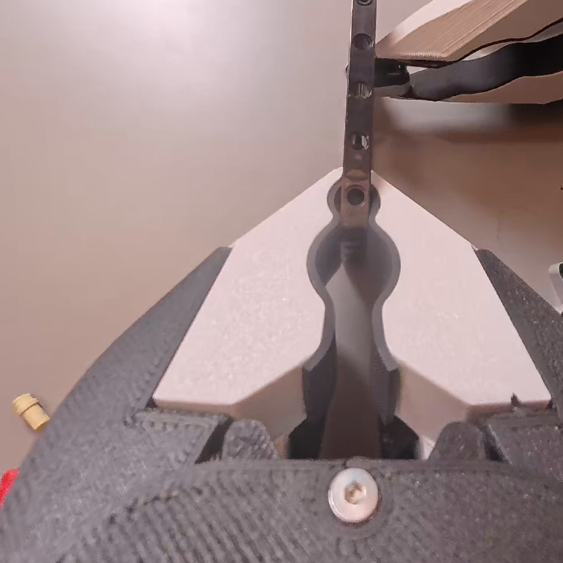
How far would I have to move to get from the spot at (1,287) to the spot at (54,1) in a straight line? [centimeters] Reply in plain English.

The spot at (54,1) lies at a distance from the spot at (1,287) of about 12.1 cm.

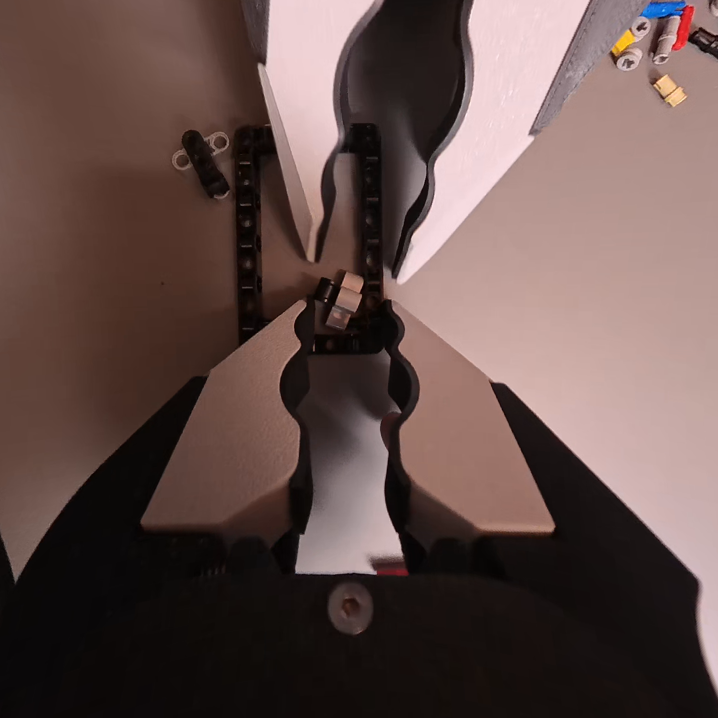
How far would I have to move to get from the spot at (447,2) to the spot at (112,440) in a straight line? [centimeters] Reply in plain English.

The spot at (112,440) lies at a distance from the spot at (447,2) of about 22.2 cm.

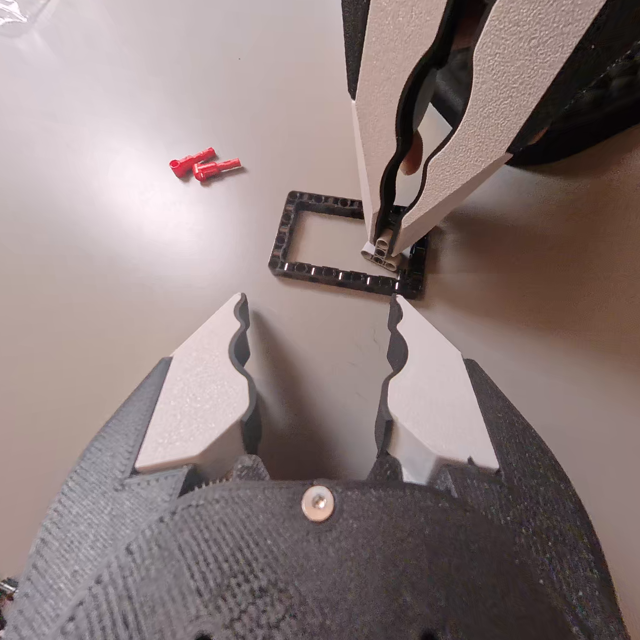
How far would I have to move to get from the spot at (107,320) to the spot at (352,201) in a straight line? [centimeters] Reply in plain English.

The spot at (352,201) lies at a distance from the spot at (107,320) of about 16.4 cm.

